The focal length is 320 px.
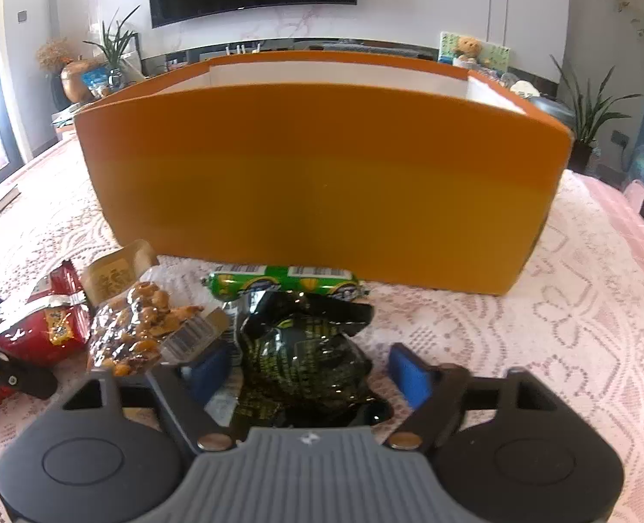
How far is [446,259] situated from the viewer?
0.174 metres

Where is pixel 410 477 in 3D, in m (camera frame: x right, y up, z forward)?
(0.015, -0.036, 0.044)

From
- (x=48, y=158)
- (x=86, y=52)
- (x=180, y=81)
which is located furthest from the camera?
(x=86, y=52)

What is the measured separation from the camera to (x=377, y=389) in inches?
5.56

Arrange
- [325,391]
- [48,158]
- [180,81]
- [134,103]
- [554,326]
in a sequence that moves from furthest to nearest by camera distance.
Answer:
[48,158] > [180,81] > [554,326] > [134,103] > [325,391]

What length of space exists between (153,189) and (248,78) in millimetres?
205

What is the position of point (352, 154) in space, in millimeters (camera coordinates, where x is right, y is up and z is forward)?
(14, 49, 144)

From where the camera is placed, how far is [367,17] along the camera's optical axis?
1.297 metres

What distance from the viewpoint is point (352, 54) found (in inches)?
10.96

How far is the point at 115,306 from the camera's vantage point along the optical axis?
15.3 centimetres

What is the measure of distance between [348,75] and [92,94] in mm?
2217

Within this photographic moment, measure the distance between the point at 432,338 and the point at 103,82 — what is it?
7.637ft

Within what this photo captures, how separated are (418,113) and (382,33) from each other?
1.672m

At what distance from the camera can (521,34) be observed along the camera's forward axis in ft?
3.704

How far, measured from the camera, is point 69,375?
5.29 inches

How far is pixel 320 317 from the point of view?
13.1 cm

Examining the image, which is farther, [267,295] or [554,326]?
[554,326]

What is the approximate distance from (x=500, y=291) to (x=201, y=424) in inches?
7.33

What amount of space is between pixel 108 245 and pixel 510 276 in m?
0.292

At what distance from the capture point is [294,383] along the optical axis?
113mm

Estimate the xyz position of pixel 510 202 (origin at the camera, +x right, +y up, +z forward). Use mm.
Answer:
(96, 30, 143)

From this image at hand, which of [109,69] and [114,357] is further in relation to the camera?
[109,69]

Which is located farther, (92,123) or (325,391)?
(92,123)
